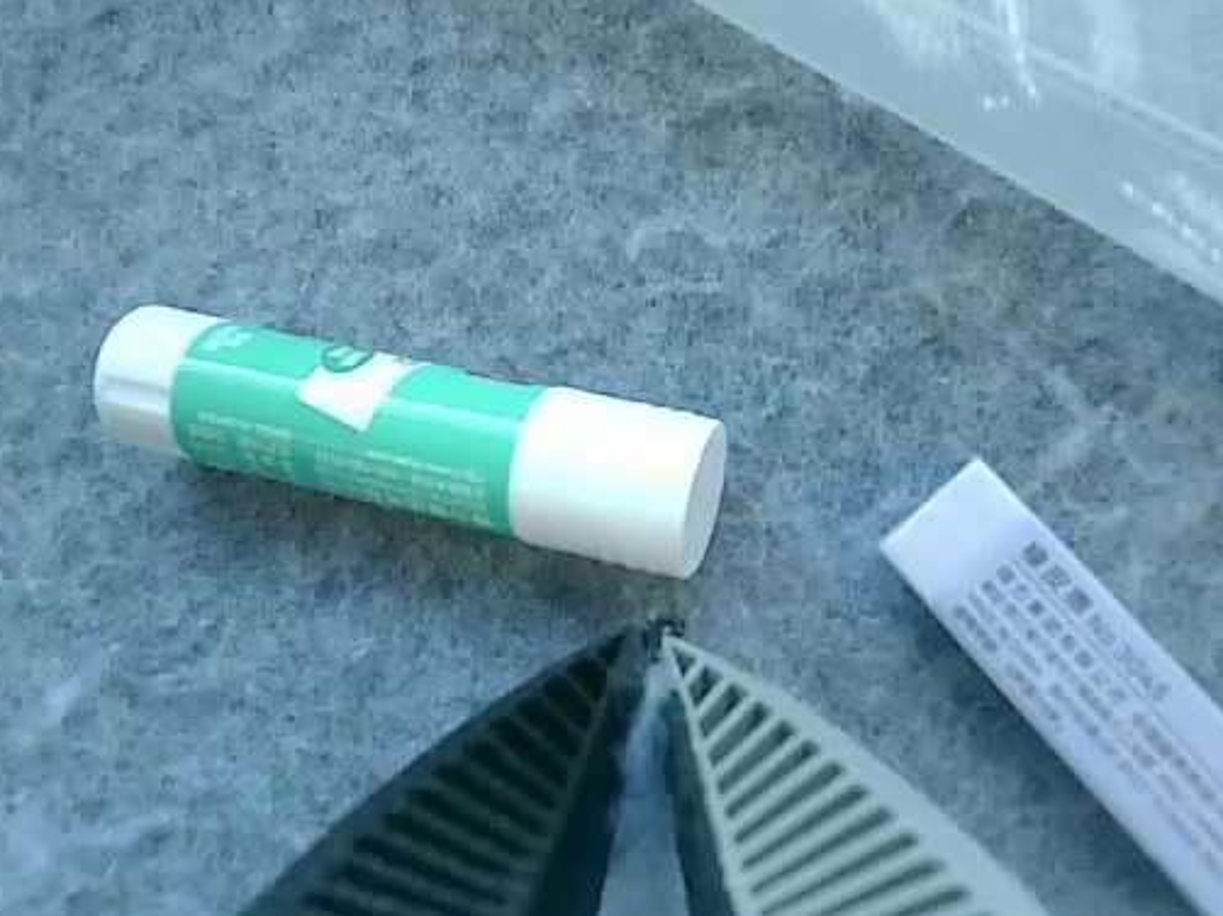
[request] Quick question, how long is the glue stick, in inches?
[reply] 3.5 inches.
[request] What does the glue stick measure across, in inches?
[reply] 0.8 inches.
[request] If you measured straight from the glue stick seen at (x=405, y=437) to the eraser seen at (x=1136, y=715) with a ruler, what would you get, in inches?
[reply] 3.7 inches.
